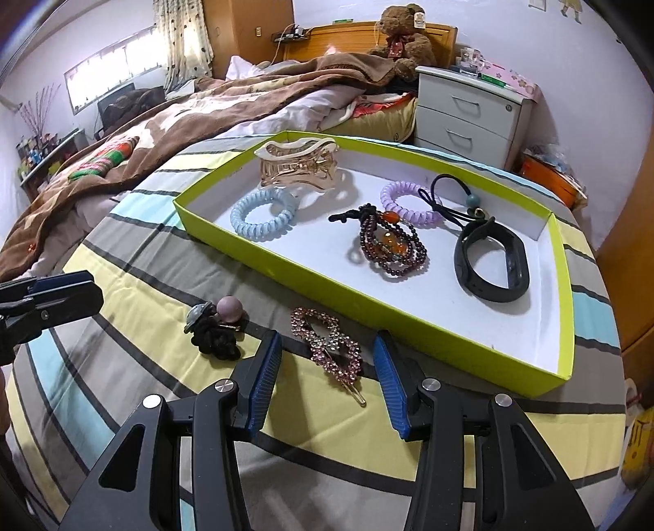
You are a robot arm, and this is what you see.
Which of pixel (335, 450) and the pink rhinestone hair clip at pixel (316, 327) is at the front, depth-wise?
(A) the pink rhinestone hair clip at pixel (316, 327)
(B) pixel (335, 450)
B
The green-walled tray at pixel (367, 302) — depth?
(A) 4 inches
(B) 9 inches
A
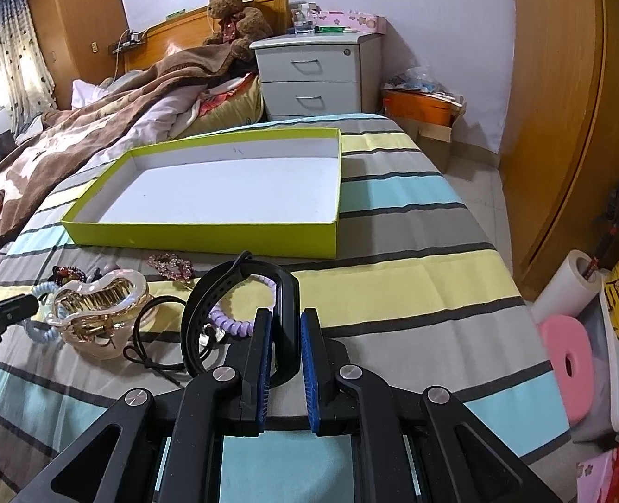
Which of the black wristband at pixel (238, 278) and pixel (186, 359) is at the front, depth-wise?
(A) pixel (186, 359)
(B) the black wristband at pixel (238, 278)
A
Pixel (388, 120) — depth?
(A) 14 inches
(B) 22 inches
A
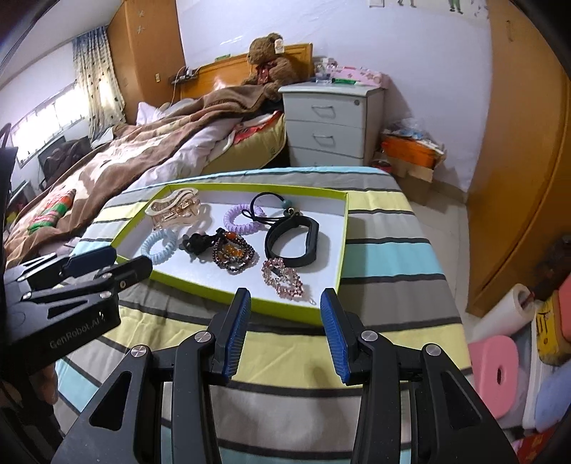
Which of pixel (466, 222) and pixel (100, 226) is at the front, depth-wise?
(A) pixel (100, 226)
(B) pixel (466, 222)
A
Pixel (221, 247) — depth?
(A) 17 inches
(B) 9 inches
B
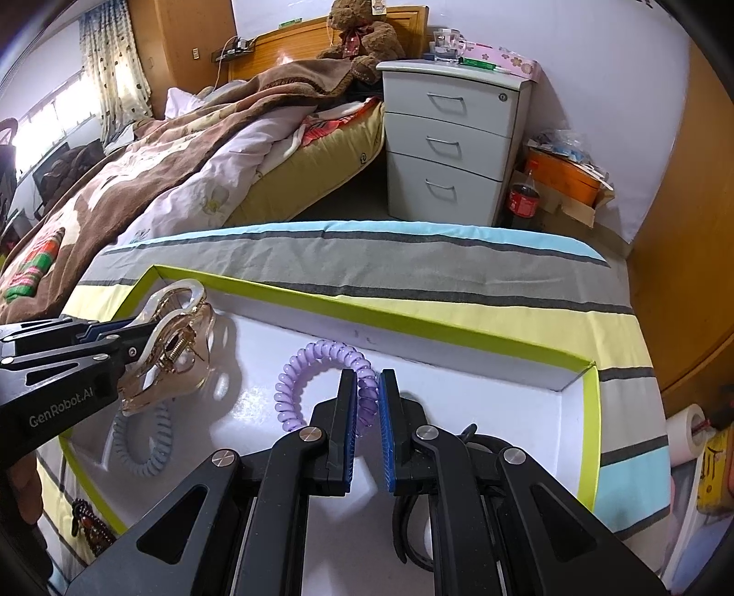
Which of pixel (269, 355) and pixel (343, 77) is at the front, depth-wise?
(A) pixel (343, 77)
(B) pixel (269, 355)
B
Pixel (355, 247) — depth?
(A) 14 inches
(B) 8 inches
(C) 26 inches
B
